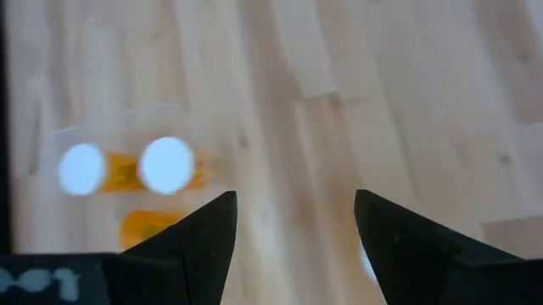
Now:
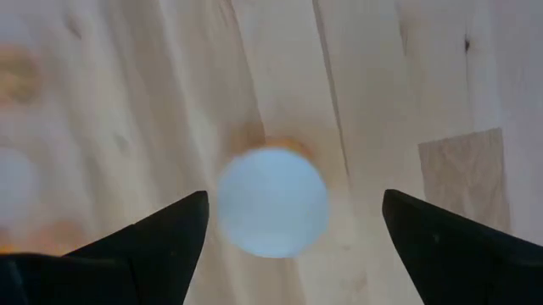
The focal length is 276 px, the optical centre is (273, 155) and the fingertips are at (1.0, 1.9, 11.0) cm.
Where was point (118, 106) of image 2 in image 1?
[266, 191]
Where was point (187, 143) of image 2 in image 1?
[311, 218]
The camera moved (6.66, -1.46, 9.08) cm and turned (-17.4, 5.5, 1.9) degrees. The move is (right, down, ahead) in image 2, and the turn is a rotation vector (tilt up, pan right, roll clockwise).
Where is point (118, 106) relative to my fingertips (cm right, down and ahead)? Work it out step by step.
Match in image 1: (266, 191)
Lens distortion: small
Corrected for the turn = (266, 191) rotated by (17.4, -5.5, -1.9) degrees = (239, 107)
Shift in x = 239 - 118 = 121 px
Pixels from centre = 239 - 273 = -34 px
Depth = (focal length * move right - pixels from centre * move ahead) / shift = (276 * 6.66 - (-34) * 9.08) / 121 = (1838.16 - (-308.72)) / 121 = 2146.88 / 121 = 17.7 cm
Right of the camera = (x - centre x) * depth / focal length = (118 - 273) * 17.7 / 276 = -9.9 cm
Down from the camera = (y - centre y) * depth / focal length = (106 - 155) * 17.7 / 276 = -3.1 cm
From the fingertips = (right, down, depth) - fingertips = (-9.9, -3.1, 17.7) - (1.0, 1.9, 11.0) = (-10.9, -5.0, 6.7) cm
Is that point where the fingertips would close? no
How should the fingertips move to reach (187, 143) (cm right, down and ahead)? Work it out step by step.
Match in image 1: (311, 218)
Lens distortion: small
Corrected for the turn = (311, 218) rotated by (17.4, -5.5, -1.9) degrees = (284, 132)
Shift in x = 284 - 187 = 97 px
Pixels from centre = 284 - 273 = 11 px
Depth = (focal length * move right - pixels from centre * move ahead) / shift = (276 * 6.66 - 11 * 9.08) / 97 = (1838.16 - 99.88) / 97 = 1738.28 / 97 = 17.9 cm
Right of the camera = (x - centre x) * depth / focal length = (187 - 273) * 17.9 / 276 = -5.6 cm
Down from the camera = (y - centre y) * depth / focal length = (143 - 155) * 17.9 / 276 = -0.8 cm
From the fingertips = (right, down, depth) - fingertips = (-5.6, -0.8, 17.9) - (1.0, 1.9, 11.0) = (-6.6, -2.7, 6.9) cm
Is that point where the fingertips would close? no
